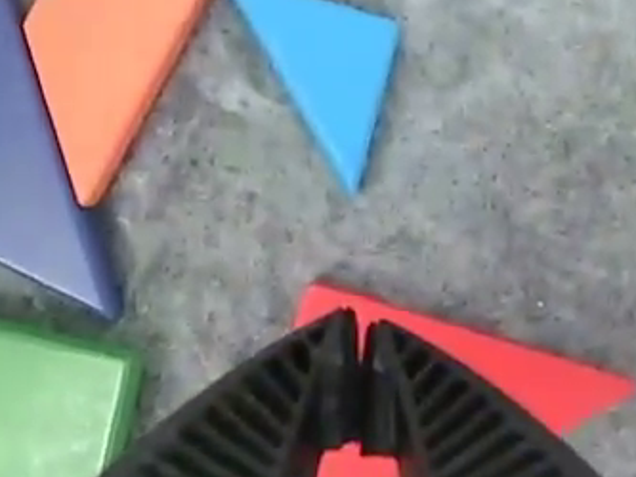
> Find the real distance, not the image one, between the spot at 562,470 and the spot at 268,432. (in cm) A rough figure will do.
The distance is about 3 centimetres.
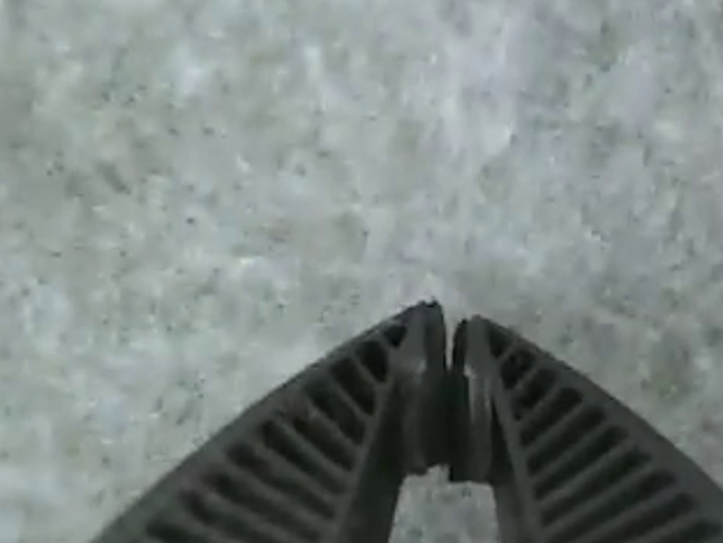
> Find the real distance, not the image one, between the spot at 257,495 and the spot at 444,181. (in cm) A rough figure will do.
The distance is about 5 centimetres.
